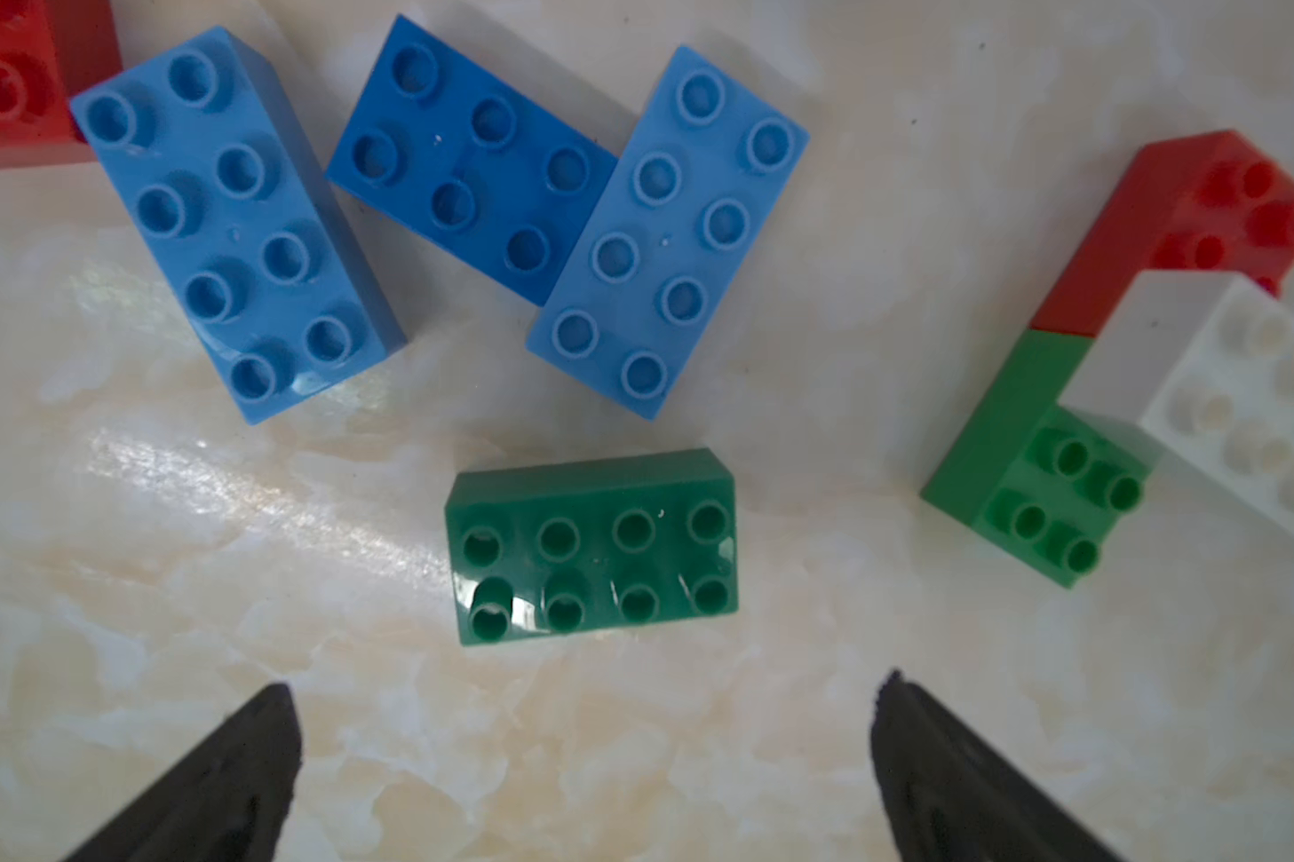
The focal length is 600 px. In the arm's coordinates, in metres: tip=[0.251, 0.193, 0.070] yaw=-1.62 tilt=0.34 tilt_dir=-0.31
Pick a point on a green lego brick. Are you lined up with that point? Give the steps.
Green lego brick: pixel (588, 544)
Where the gripper would land: (580, 614)
Offset right in the picture ≈ 0.002 m
Offset up in the picture ≈ 0.014 m
Picture right, in the arm's axes = (cos(yaw), sin(yaw)) = (cos(-1.62), sin(-1.62)) = (-0.049, -0.999)
Picture up, in the arm's axes = (-sin(yaw), cos(yaw)) = (0.999, -0.049)
Move = offset right × picture right + offset up × picture up = 0.002 × (-0.049, -0.999) + 0.014 × (0.999, -0.049) = (0.014, -0.003) m
New position = tip + move = (0.251, 0.193) + (0.014, -0.003) = (0.265, 0.190) m
Length of the move = √(0.014² + (-0.003)²) = 0.014 m
Lined up (within 0.02 m)? 0.014 < 0.02, so yes
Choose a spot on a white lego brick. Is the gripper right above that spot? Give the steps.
White lego brick: pixel (1210, 381)
Where the gripper would land: (580, 614)
Offset right in the picture ≈ 0.124 m
Offset up in the picture ≈ 0.049 m
Picture right, in the arm's axes = (cos(yaw), sin(yaw)) = (cos(-1.62), sin(-1.62)) = (-0.049, -0.999)
Picture up, in the arm's axes = (-sin(yaw), cos(yaw)) = (0.999, -0.049)
Move = offset right × picture right + offset up × picture up = 0.124 × (-0.049, -0.999) + 0.049 × (0.999, -0.049) = (0.043, -0.126) m
New position = tip + move = (0.251, 0.193) + (0.043, -0.126) = (0.294, 0.067) m
Length of the move = √(0.043² + (-0.126)²) = 0.133 m
Lined up (within 0.02 m)? 0.133 ≥ 0.02, so no
